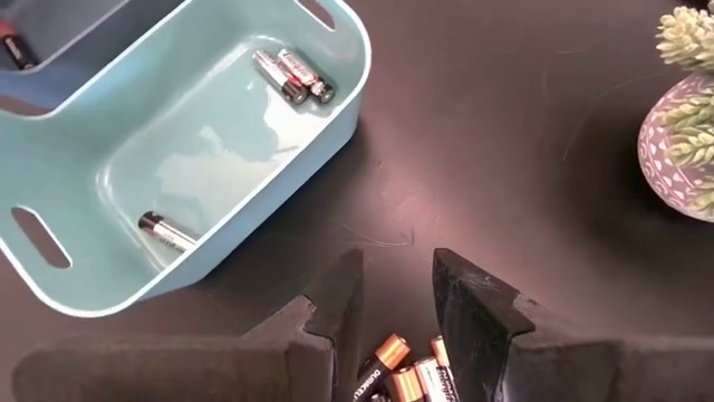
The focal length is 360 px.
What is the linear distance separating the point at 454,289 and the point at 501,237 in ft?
0.562

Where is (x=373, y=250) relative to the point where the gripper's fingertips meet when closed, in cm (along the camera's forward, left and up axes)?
(13.4, 0.2, -1.2)

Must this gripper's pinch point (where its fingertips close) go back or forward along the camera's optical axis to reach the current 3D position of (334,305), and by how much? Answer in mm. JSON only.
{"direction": "back", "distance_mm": 39}

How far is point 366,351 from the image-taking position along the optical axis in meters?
0.230

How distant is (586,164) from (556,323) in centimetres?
22.3

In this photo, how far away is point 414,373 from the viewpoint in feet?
0.705

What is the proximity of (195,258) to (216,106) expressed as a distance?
13.6 cm

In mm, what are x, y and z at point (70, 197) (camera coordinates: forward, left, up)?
(236, 191, 5)

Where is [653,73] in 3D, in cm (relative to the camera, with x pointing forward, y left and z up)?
(25.5, -20.8, 9.4)

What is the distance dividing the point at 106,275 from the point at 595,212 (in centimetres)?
30.4

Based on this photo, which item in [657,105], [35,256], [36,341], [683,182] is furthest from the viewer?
[36,341]

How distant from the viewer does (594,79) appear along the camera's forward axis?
257 millimetres

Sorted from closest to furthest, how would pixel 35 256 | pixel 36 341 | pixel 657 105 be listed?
pixel 35 256
pixel 657 105
pixel 36 341

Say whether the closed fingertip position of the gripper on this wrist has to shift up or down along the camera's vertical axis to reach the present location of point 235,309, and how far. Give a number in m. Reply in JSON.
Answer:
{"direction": "down", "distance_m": 0.051}

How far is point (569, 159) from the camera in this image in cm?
24.7

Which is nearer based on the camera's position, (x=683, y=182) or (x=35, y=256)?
(x=35, y=256)

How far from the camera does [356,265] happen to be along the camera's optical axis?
0.094m

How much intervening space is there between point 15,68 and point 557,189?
417 mm

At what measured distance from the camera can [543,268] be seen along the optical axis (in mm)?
233

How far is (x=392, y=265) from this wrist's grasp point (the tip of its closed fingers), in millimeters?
133

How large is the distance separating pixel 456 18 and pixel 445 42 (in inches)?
0.92

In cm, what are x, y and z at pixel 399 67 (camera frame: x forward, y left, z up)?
(27.0, -2.9, 10.2)

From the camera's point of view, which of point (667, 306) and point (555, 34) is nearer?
point (667, 306)

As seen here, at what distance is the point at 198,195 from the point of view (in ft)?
0.843

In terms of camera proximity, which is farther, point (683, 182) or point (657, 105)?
point (657, 105)

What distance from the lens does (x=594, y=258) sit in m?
0.232

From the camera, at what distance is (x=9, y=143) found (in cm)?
20.7
